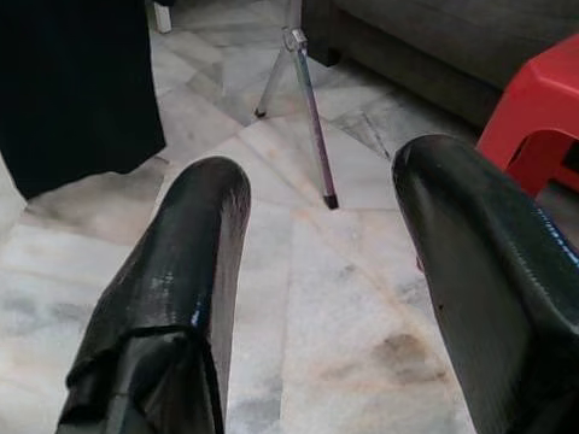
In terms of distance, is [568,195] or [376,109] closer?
[568,195]

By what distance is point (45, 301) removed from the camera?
0.874m

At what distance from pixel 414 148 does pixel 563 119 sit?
665 millimetres

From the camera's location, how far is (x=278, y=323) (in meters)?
0.866

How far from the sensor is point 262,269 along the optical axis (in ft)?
3.071

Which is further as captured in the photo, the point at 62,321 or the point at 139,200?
the point at 139,200

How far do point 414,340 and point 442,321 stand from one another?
80.8cm

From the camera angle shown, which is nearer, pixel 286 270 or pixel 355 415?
pixel 355 415

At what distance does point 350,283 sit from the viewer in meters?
0.921

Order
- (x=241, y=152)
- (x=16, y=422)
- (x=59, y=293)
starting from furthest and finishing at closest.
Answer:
(x=241, y=152)
(x=59, y=293)
(x=16, y=422)

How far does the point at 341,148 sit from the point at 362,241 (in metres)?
0.287

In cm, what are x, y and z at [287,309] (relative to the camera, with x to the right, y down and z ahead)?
(-0.5, 16.4, 88.3)

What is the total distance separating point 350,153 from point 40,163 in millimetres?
674

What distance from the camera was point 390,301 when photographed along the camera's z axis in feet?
2.949

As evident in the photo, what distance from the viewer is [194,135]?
121.8 cm

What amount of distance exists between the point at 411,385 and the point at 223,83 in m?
0.956

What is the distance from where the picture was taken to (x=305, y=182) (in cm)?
109.4

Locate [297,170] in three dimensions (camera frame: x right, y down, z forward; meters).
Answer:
(0.015, -0.107, 1.123)

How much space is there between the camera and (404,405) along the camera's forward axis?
786 millimetres

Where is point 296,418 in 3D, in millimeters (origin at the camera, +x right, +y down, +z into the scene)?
(8, 310, 765)

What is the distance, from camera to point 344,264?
0.948 m

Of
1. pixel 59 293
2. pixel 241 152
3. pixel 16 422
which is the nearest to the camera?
pixel 16 422
